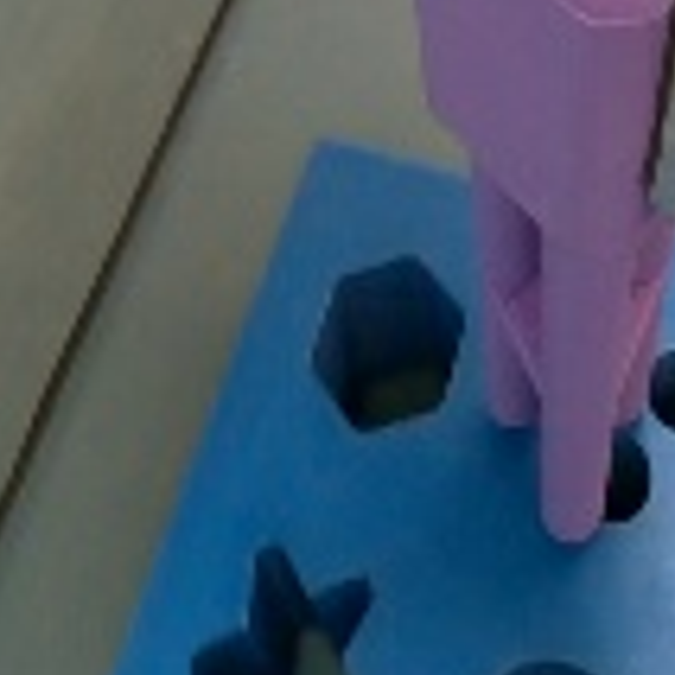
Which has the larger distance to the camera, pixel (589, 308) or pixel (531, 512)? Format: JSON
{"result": "pixel (531, 512)"}
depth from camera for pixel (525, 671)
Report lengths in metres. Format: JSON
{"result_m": 0.241}
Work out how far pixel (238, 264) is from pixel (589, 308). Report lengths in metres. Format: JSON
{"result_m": 0.201}
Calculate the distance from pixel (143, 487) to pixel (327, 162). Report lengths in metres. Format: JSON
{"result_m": 0.099}
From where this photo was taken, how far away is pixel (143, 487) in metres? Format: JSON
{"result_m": 0.333}
